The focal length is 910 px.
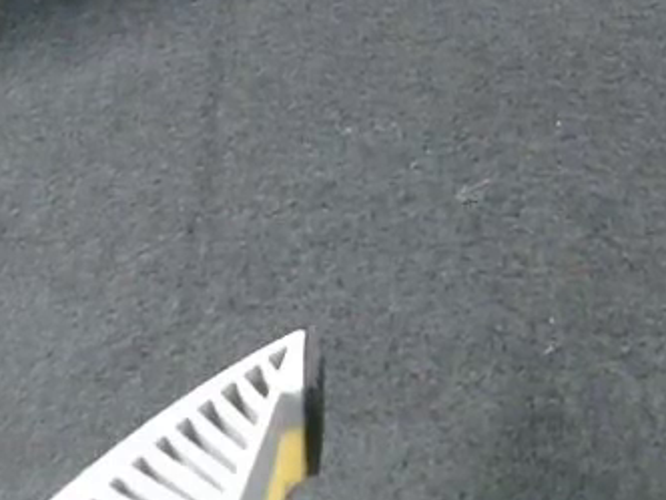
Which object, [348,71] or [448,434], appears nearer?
[448,434]

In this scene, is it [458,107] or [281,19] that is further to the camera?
[281,19]

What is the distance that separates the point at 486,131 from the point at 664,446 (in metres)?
0.088

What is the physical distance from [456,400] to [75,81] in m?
0.182

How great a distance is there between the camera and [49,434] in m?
0.200

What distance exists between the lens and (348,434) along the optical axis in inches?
6.76

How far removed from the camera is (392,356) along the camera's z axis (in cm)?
17.9

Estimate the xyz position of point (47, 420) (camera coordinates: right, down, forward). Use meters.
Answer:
(-0.062, 0.037, 0.202)

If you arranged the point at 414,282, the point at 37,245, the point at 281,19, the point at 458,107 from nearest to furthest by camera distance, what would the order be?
the point at 414,282 → the point at 458,107 → the point at 37,245 → the point at 281,19

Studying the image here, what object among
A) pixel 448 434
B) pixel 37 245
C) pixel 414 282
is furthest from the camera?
pixel 37 245

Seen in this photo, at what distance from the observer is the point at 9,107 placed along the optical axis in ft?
0.973

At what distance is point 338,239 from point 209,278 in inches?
1.24

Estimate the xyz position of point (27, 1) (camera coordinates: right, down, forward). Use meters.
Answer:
(-0.114, -0.093, 0.342)

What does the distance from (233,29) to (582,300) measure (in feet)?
0.504

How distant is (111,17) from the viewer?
0.312 meters

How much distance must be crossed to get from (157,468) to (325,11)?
0.610ft

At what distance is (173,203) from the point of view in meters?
0.235

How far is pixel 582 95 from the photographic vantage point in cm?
20.7

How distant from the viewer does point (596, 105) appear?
20.3 centimetres

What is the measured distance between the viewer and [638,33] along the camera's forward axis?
0.213 meters

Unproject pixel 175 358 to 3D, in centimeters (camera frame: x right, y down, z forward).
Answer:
(-3.4, 2.3, 20.0)

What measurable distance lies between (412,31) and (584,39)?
4.9cm
